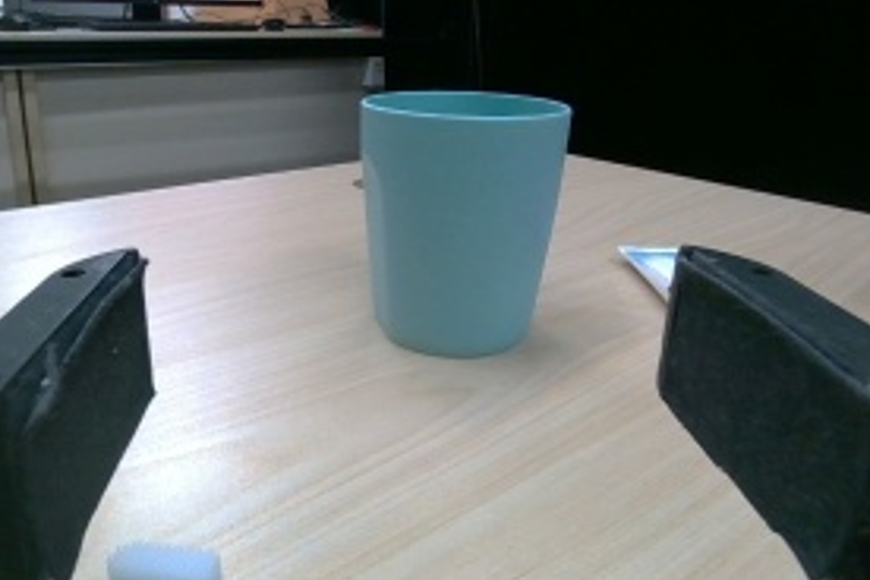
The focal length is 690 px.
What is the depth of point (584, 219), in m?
0.489
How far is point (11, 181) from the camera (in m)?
1.400
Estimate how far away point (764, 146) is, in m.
1.179
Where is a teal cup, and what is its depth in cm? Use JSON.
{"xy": [464, 152], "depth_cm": 24.9}
